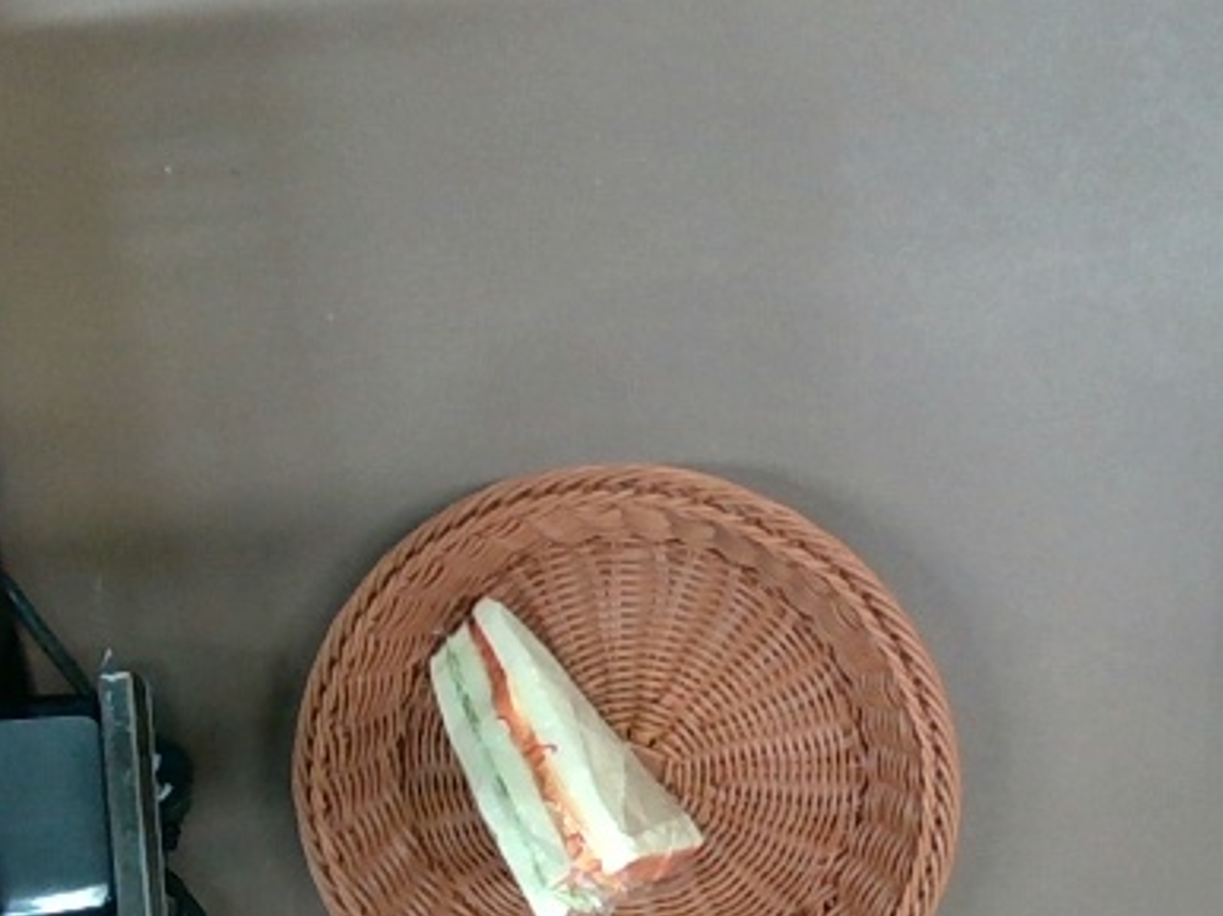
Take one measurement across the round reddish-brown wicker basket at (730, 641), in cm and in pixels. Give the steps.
True size ≈ 29.0 cm
Edges: (296, 779), (958, 779)
Size in the image = 958 − 296 = 662 px
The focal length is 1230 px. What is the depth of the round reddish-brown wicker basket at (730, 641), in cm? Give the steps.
Distance = focal length × true size / size in the image = 1230 × 29.0 / 662 = 53.9 cm
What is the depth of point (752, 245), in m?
0.54
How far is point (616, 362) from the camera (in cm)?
55.4
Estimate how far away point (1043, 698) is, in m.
0.58
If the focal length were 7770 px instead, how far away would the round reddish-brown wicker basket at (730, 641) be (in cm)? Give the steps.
Distance = focal length × true size / size in the image = 7770 × 29.0 / 662 = 340.4 cm
